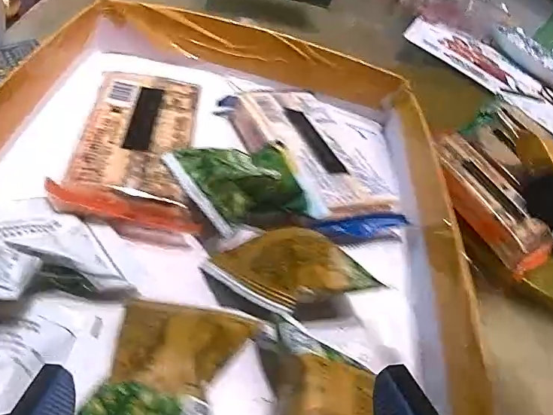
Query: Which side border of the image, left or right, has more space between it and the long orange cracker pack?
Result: right
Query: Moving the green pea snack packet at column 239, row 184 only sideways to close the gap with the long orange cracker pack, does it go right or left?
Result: left
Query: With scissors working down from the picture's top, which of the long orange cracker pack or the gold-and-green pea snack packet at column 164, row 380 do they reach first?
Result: the long orange cracker pack
